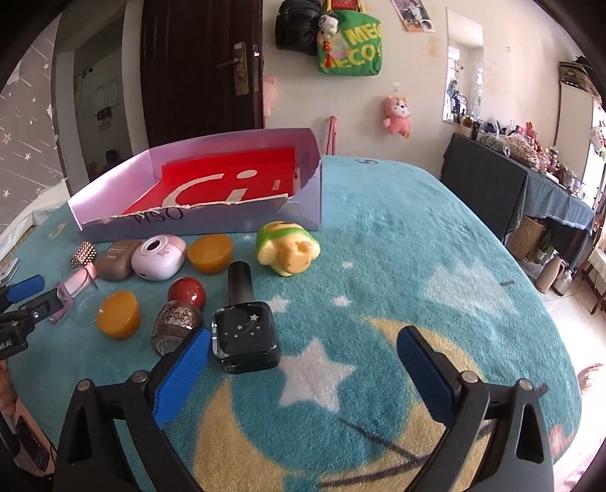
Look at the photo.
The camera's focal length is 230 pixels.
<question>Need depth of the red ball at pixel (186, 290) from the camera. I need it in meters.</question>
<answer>Depth: 0.129 m.</answer>
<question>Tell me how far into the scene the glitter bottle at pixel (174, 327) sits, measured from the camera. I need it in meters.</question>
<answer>About 0.105 m from the camera.</answer>
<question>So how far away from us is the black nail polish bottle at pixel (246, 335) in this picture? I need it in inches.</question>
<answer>It's roughly 4.3 in from the lens.</answer>
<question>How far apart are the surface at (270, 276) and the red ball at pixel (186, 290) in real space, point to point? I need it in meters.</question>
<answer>I'd say 0.062 m.</answer>
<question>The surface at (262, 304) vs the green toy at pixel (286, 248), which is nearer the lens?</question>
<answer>the surface at (262, 304)</answer>
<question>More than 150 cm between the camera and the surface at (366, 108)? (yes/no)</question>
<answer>No.</answer>
